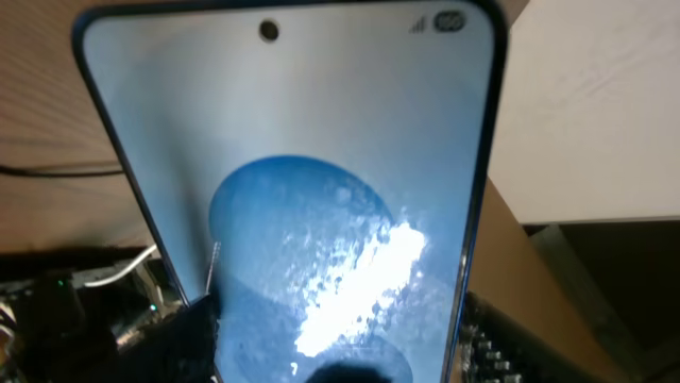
Prompt: Do the fingers need to come up or go down in the wrist cam's view to aim at the phone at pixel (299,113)?
a) down b) up
Response: b

Prompt: sideways offset the phone vs gripper
Give it in mm.
Response: 8 mm to the left.

